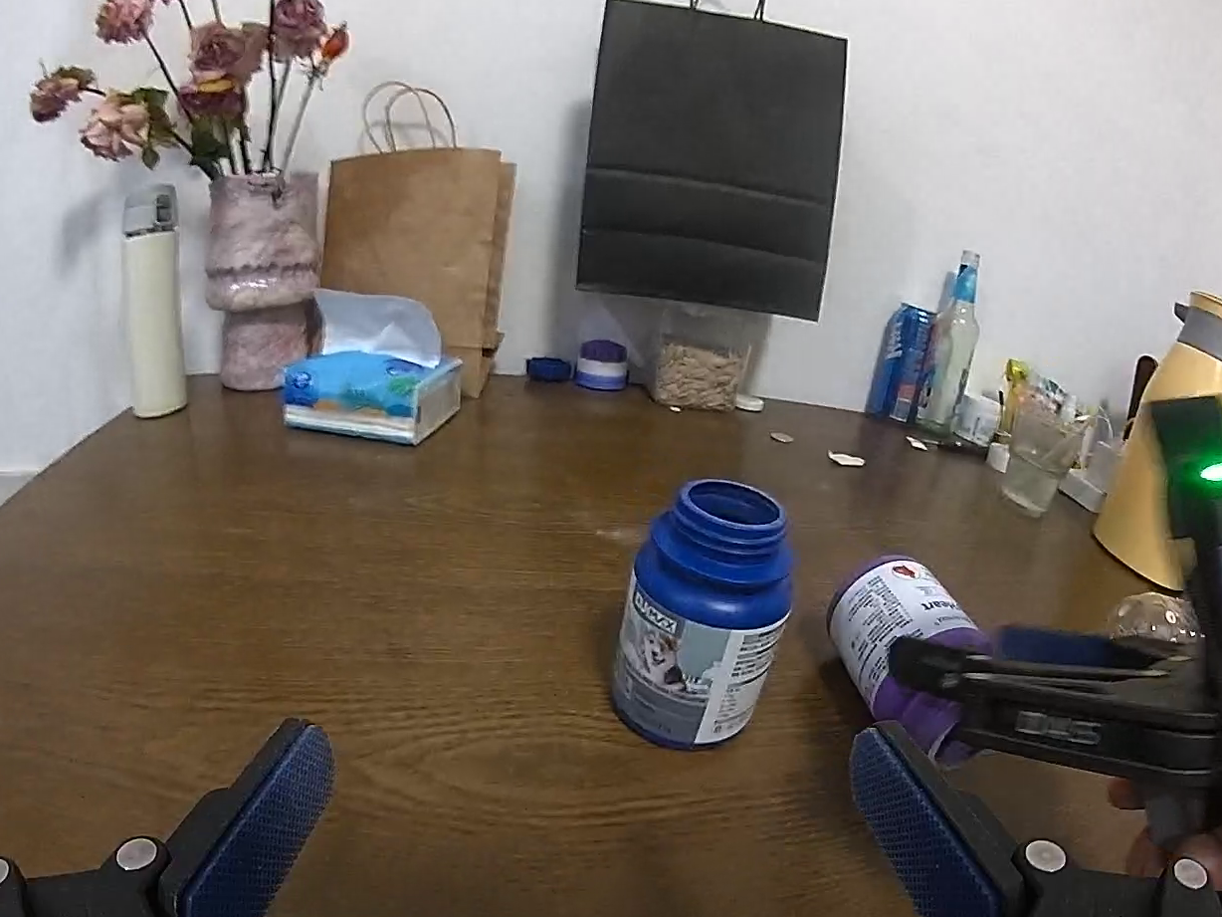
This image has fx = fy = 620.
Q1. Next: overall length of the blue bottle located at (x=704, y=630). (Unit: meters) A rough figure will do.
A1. 0.11 m

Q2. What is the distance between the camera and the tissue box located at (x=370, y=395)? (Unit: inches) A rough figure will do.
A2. 18 in

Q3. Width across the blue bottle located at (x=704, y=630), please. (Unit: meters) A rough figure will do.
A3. 0.06 m

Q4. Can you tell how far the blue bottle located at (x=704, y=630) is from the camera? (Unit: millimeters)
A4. 206 mm

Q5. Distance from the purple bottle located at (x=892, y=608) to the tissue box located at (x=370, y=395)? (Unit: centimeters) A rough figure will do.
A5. 40 cm

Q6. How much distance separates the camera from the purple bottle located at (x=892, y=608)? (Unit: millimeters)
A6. 246 mm

